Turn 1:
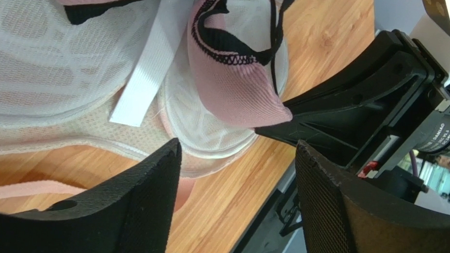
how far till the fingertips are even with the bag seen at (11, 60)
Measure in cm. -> 4.2
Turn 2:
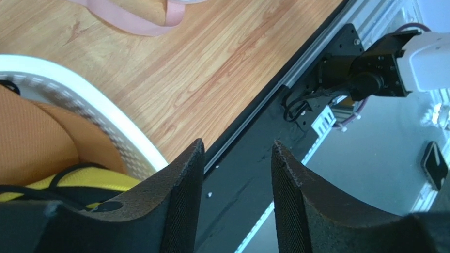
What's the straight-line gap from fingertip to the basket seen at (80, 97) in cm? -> 15.3
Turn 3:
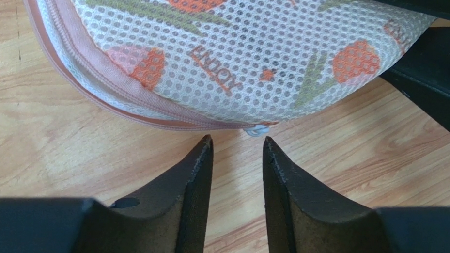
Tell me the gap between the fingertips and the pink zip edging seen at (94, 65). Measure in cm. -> 7.1
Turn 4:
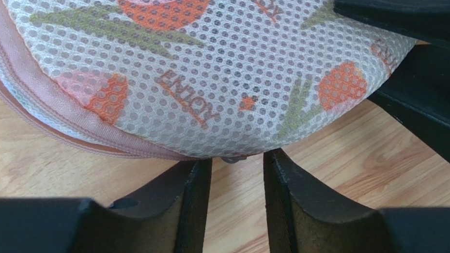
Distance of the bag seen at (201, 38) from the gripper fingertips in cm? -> 6.0
